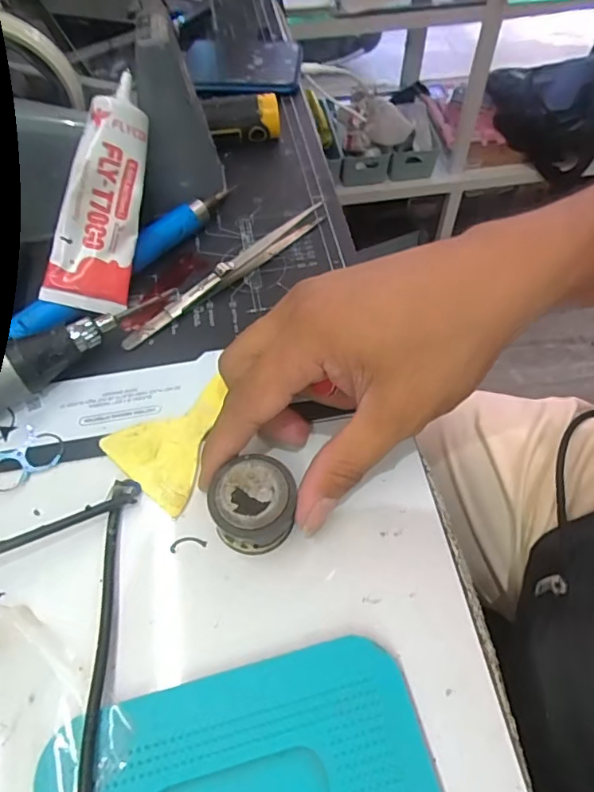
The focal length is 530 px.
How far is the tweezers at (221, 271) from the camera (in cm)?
32.2
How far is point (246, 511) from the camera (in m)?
0.227
